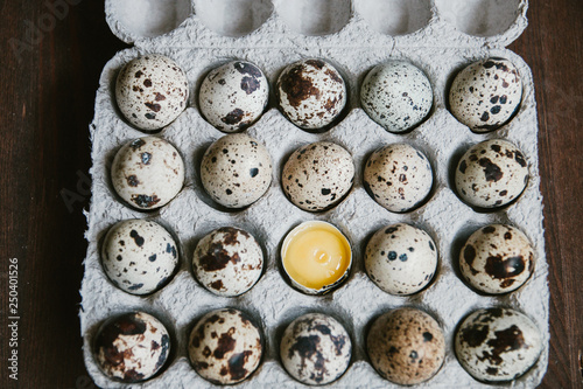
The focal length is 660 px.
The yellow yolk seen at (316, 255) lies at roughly 23.0 cm from the camera.
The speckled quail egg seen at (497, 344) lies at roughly 21.6 cm from the camera.
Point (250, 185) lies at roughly 22.9 cm from the camera.
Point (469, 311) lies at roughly 23.0 cm from the camera.
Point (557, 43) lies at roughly 26.7 cm from the camera.
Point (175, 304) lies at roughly 23.0 cm from the camera.
